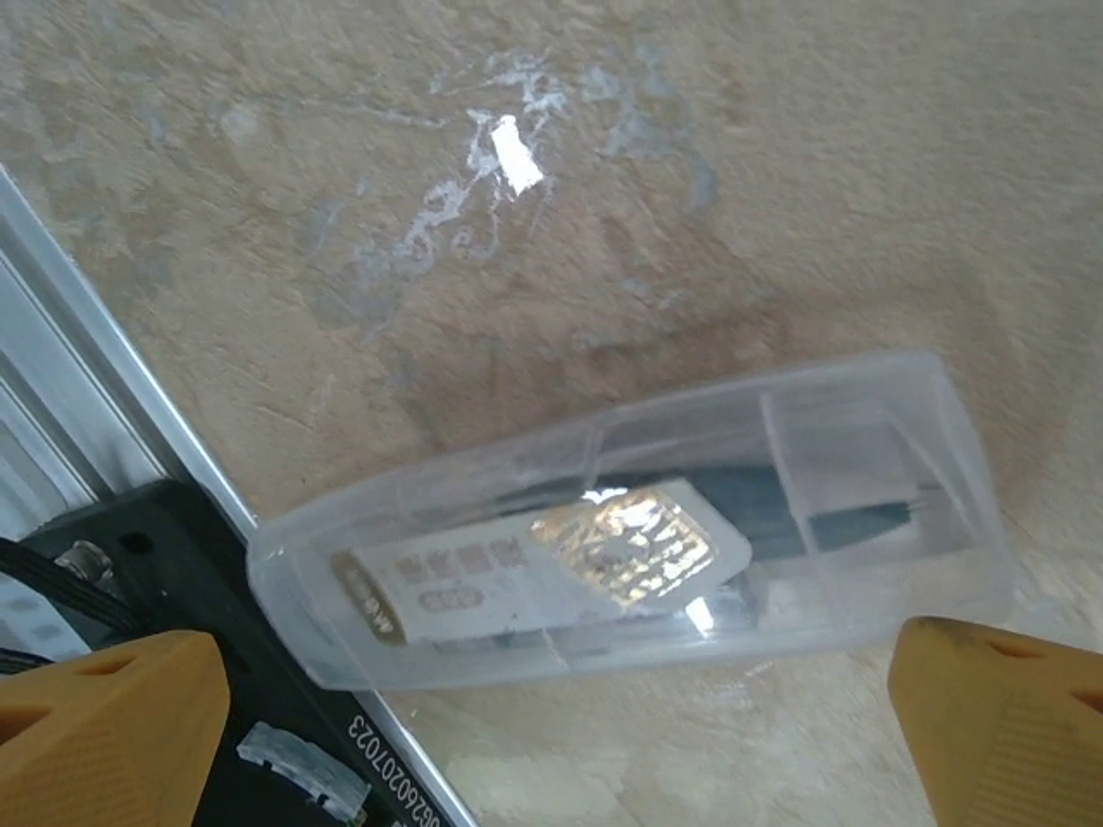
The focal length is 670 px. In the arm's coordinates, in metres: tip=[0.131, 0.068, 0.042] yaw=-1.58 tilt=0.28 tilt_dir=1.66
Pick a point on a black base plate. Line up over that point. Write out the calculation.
Black base plate: pixel (155, 552)
Spot straight below the gripper: (601, 515)
Offset right in the image ≈ -0.110 m
Offset up in the image ≈ -0.033 m
Image right, in the arm's axes = (cos(yaw), sin(yaw)) = (cos(-1.58), sin(-1.58)) = (-0.009, -1.000)
Image up, in the arm's axes = (-sin(yaw), cos(yaw)) = (1.000, -0.009)
Move = offset right × image right + offset up × image up = -0.110 × (-0.009, -1.000) + (-0.033) × (1.000, -0.009) = (-0.032, 0.110) m
Goal = tip + move = (0.131, 0.068) + (-0.032, 0.110) = (0.099, 0.178) m
Distance to move = √((-0.032)² + 0.110²) = 0.115 m
Lined up before moving (within 0.02 m)? 0.115 ≥ 0.02, so no
